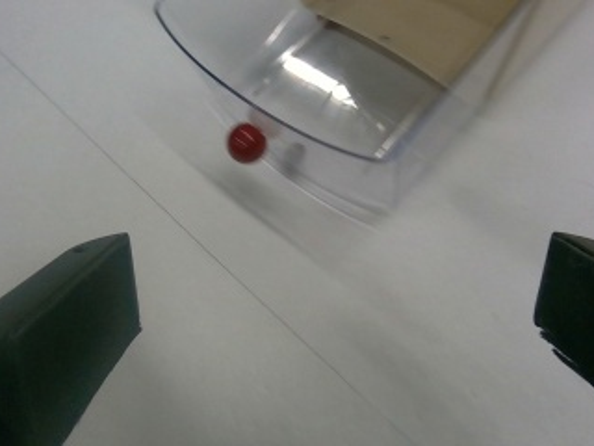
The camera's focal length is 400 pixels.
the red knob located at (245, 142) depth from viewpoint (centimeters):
16.3
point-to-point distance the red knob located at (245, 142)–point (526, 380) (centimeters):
14.2
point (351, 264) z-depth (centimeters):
17.6
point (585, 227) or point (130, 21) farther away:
point (130, 21)
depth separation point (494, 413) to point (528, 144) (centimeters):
4.9
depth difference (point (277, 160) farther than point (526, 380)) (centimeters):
5.0
